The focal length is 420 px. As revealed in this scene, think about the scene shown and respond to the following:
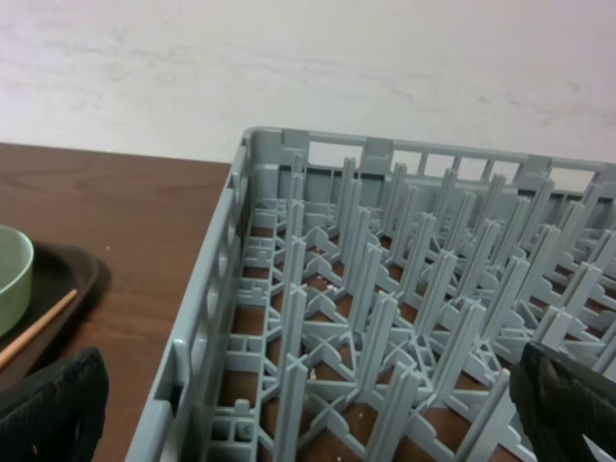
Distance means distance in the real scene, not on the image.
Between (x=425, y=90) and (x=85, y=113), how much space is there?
0.468m

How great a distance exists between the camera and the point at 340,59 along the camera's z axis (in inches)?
21.23

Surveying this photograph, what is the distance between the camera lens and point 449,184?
445mm

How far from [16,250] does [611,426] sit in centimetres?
37.2

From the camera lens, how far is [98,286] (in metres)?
0.352

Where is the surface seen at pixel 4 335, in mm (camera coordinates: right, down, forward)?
(-215, 74, 289)

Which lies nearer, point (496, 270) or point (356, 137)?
point (496, 270)

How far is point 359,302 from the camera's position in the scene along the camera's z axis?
1.011 ft

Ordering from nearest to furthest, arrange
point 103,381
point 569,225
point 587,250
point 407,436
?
point 103,381, point 407,436, point 569,225, point 587,250

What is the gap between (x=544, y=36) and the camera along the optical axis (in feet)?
1.732

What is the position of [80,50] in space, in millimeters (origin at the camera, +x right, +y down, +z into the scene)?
(-295, -234, 530)

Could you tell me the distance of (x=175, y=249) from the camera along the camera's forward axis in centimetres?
41.0

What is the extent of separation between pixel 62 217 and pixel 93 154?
0.589 feet

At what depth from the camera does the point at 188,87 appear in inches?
21.86

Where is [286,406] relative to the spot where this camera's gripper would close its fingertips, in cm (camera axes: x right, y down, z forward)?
(-0.9, 5.2, 11.0)

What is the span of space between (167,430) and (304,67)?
19.17 inches

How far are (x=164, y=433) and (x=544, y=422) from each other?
0.417ft

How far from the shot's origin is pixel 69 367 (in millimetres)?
81

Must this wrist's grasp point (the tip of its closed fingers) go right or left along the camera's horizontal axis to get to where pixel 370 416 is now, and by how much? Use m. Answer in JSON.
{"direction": "right", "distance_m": 0.041}

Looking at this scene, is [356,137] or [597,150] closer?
[356,137]

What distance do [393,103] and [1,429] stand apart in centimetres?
56.9

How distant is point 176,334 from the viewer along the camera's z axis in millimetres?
187

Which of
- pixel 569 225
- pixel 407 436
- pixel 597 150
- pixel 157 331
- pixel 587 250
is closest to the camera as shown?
pixel 407 436

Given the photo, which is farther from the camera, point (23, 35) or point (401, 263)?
point (23, 35)

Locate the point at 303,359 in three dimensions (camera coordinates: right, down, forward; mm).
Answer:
(-3, 90, 290)

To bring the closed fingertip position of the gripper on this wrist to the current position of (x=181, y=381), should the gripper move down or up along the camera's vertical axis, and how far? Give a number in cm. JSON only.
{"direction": "down", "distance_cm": 3.3}

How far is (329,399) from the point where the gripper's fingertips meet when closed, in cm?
19.5
